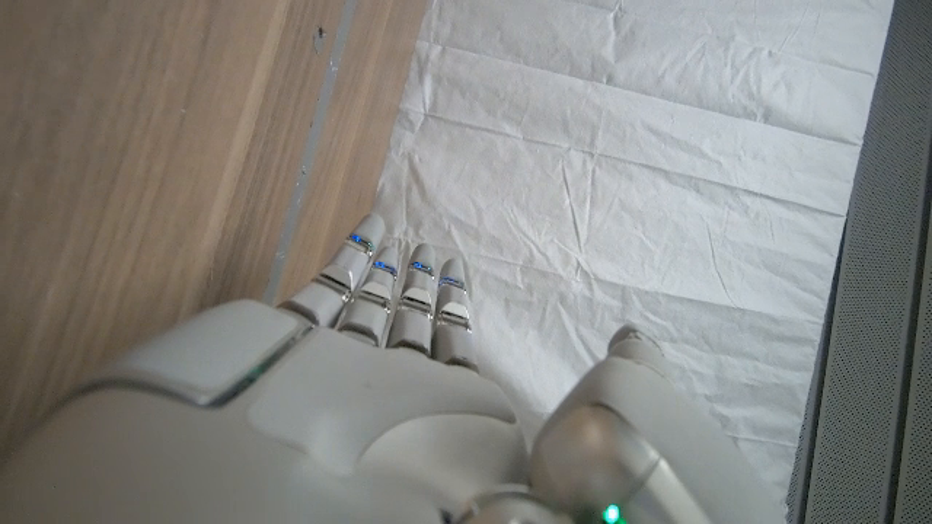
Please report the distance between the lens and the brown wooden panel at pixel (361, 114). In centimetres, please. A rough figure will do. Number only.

35

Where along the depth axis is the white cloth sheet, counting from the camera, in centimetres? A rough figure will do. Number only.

56

